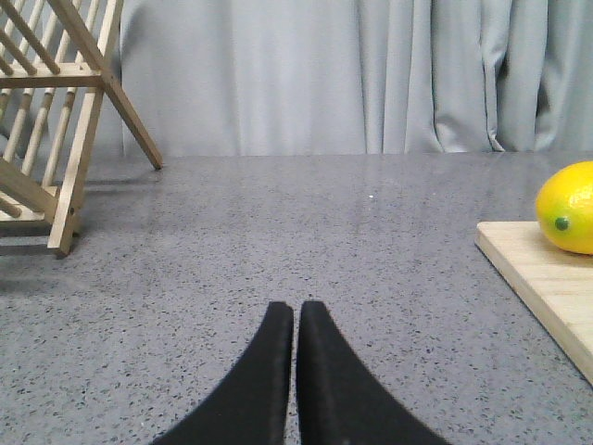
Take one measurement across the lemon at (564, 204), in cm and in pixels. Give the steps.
Actual size ≈ 5.8 cm
Endpoints: (564, 168), (564, 249)
Size in pixels = 249 - 168 = 81 px
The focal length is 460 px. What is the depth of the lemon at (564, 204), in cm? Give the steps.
Depth = focal length · actual size / size in pixels = 460 · 5.8 / 81 = 32.9 cm
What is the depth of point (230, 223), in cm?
45.2
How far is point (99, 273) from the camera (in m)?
0.361
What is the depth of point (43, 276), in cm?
36.0
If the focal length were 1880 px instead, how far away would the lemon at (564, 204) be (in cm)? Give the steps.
Depth = focal length · actual size / size in pixels = 1880 · 5.8 / 81 = 134.6 cm
